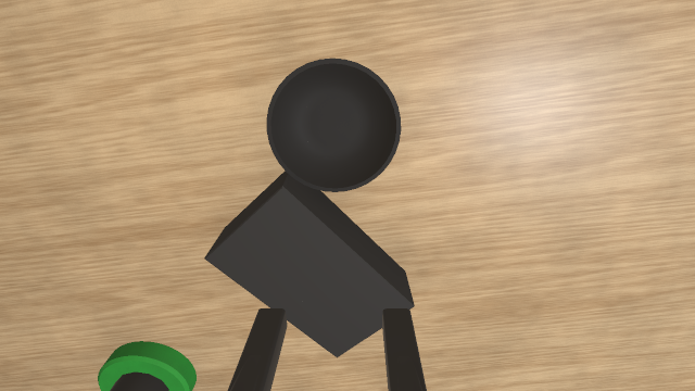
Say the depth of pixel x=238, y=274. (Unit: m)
Somewhere near 0.241 m.
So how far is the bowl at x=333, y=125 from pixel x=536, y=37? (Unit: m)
About 0.146 m.
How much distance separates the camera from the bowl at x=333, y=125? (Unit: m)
Maybe 0.237 m.
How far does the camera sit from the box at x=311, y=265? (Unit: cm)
It's about 23.8 cm away.
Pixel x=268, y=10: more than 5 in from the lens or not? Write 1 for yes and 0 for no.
1
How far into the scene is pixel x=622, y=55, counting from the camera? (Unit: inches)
It's roughly 8.8 in from the lens.
